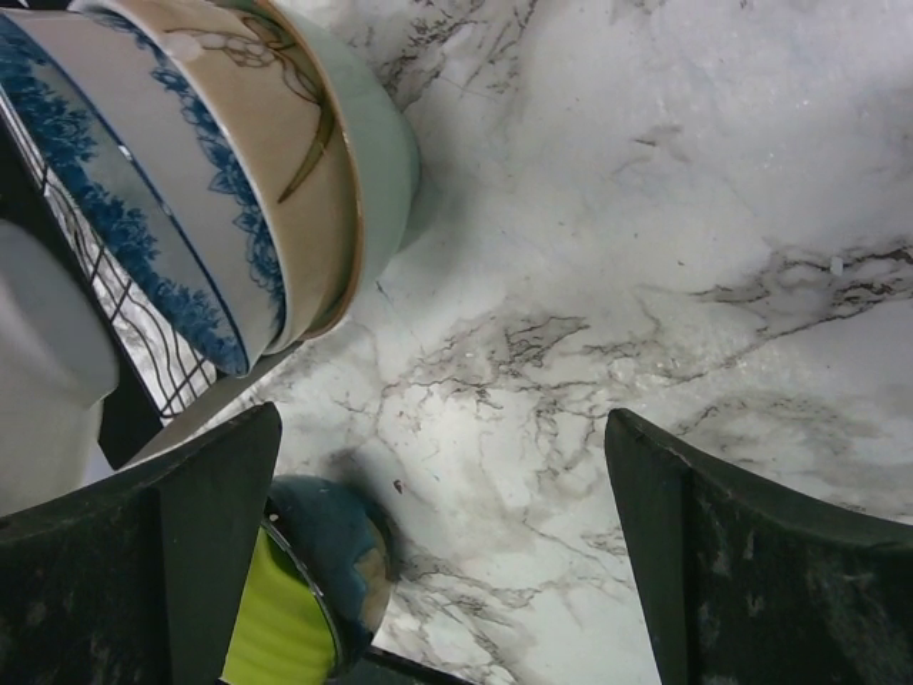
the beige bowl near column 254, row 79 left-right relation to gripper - left
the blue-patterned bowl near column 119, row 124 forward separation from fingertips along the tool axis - 36 mm
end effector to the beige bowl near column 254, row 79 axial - 65 mm
